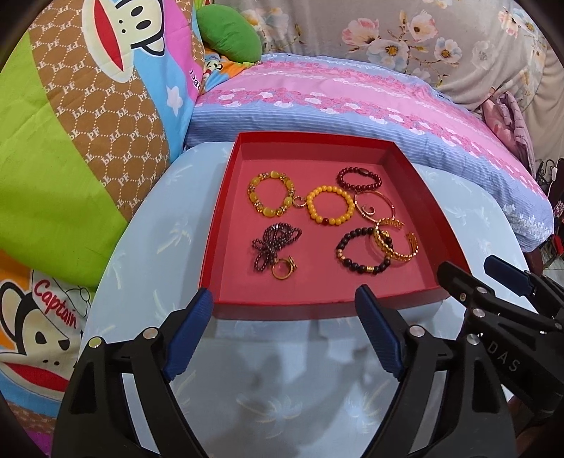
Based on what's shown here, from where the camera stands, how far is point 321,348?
0.160m

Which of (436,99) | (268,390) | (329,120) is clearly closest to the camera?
(268,390)

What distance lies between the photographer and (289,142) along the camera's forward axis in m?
0.298

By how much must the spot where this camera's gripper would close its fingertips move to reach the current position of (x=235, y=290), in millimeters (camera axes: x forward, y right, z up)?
(61, -43, -22)

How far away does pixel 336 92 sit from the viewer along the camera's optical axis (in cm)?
47.1

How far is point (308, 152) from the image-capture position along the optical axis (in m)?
0.310

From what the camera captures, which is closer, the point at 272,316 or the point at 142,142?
the point at 272,316

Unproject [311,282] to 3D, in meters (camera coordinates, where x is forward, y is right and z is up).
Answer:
(0.199, 0.028, -0.051)

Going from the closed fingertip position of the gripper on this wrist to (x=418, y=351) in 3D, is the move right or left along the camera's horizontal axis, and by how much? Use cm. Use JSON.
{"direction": "right", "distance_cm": 4.9}

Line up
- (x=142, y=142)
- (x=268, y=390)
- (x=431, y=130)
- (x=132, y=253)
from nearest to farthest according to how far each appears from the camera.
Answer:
(x=268, y=390) → (x=132, y=253) → (x=142, y=142) → (x=431, y=130)

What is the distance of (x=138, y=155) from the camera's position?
24.0cm

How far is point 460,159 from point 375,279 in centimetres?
38.9

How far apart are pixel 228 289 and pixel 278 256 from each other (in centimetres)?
5.9

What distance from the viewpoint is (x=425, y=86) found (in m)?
0.683

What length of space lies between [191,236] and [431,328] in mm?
275

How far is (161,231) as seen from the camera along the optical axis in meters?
0.230

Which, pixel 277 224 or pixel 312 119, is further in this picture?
pixel 312 119

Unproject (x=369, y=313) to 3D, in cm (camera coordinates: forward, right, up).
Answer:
(9.1, 4.1, -4.0)

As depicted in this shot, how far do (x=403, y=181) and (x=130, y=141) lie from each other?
0.383 metres

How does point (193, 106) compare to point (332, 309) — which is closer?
point (332, 309)

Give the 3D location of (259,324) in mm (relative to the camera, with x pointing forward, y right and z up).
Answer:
(173, -19, -82)

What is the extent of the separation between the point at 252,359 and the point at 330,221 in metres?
0.164

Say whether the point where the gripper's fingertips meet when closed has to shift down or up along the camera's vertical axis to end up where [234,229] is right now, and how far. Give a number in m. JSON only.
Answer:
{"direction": "up", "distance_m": 0.035}

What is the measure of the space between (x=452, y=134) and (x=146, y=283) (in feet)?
2.355

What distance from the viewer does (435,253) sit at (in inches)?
7.97

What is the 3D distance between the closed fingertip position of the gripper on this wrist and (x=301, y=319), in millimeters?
62

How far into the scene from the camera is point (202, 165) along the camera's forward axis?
311 millimetres
